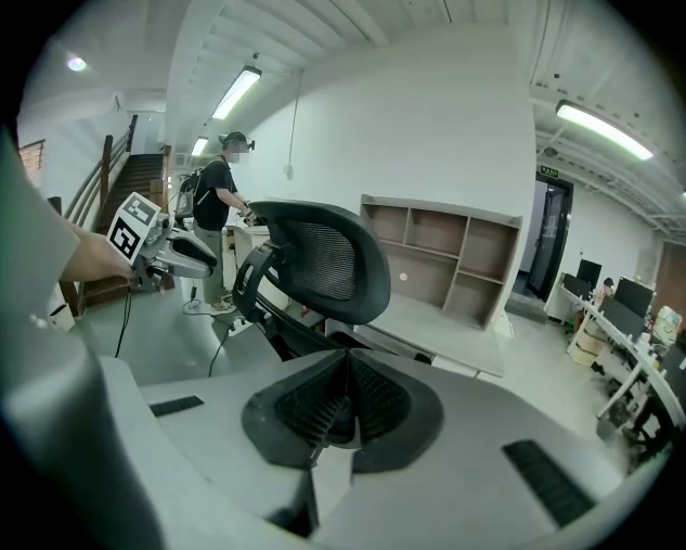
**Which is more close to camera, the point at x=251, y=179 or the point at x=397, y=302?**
The point at x=397, y=302

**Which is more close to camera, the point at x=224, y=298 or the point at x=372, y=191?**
The point at x=372, y=191

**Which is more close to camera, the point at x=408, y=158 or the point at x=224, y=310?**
The point at x=408, y=158

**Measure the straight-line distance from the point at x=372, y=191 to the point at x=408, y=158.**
0.338 m

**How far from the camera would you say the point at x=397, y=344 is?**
0.743 m

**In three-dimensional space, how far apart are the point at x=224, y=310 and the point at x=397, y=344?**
1.470 m

